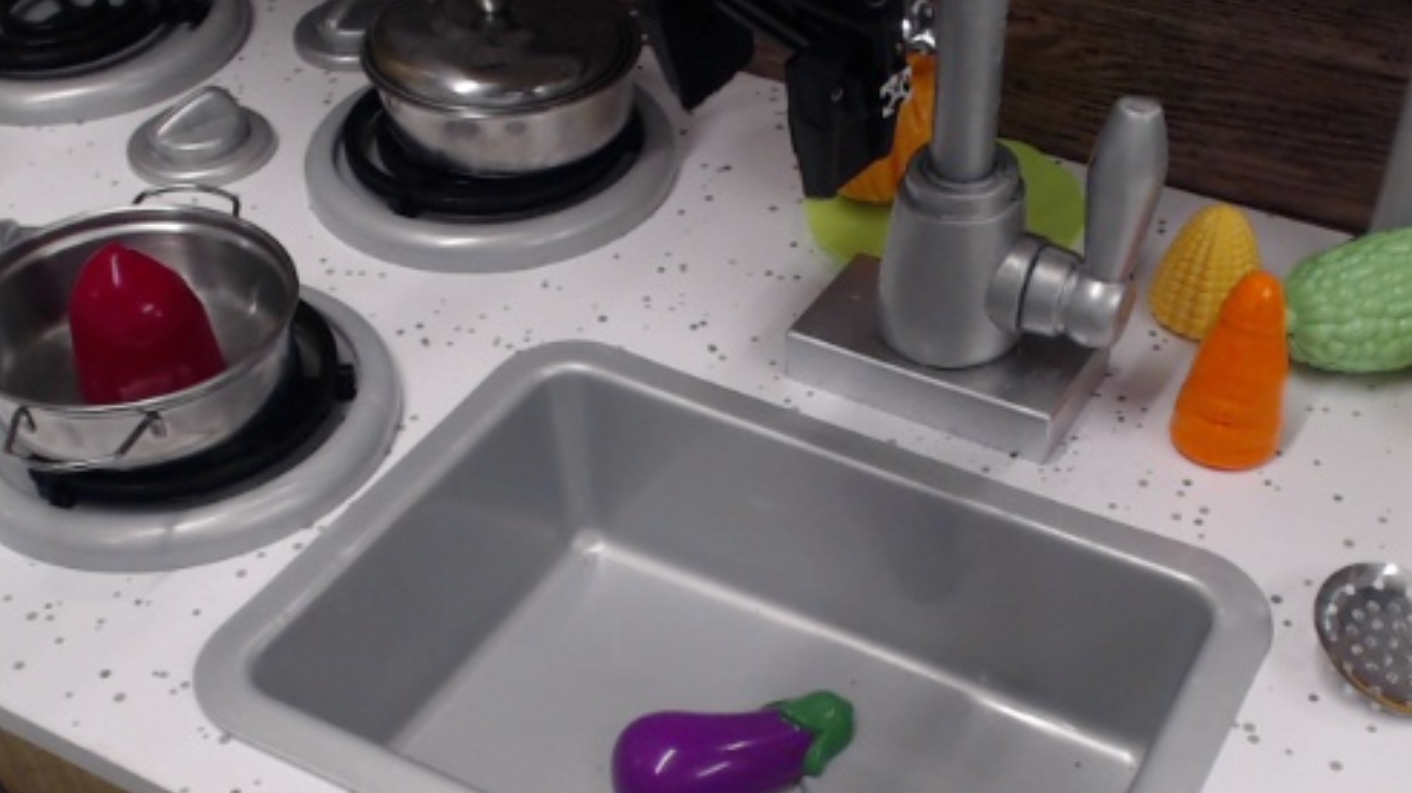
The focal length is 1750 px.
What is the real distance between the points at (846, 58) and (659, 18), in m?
0.070
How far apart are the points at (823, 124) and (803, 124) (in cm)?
1.0
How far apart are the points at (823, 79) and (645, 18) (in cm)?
7.7
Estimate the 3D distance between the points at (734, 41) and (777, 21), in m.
0.056
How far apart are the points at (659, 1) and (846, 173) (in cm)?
6.7
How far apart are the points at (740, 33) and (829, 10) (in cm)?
8.6
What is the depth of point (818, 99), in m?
0.432
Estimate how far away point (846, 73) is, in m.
0.429
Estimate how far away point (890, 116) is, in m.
0.459
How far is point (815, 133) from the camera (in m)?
0.445
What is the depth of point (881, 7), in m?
0.413
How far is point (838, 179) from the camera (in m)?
0.460
